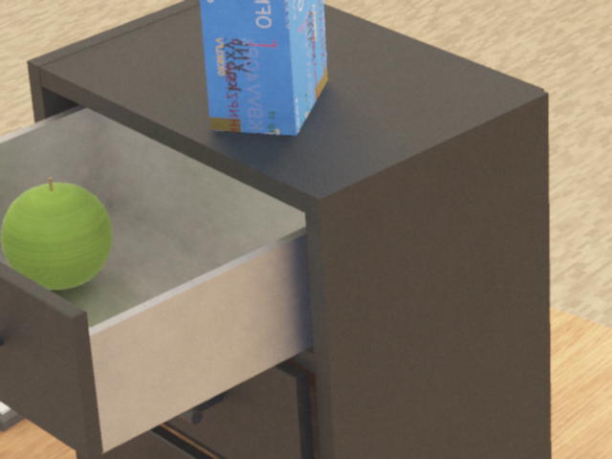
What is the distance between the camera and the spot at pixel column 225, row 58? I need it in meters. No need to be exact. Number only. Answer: 1.6
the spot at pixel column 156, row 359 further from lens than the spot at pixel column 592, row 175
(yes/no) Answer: no
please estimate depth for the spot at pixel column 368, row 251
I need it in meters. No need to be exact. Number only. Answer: 1.6
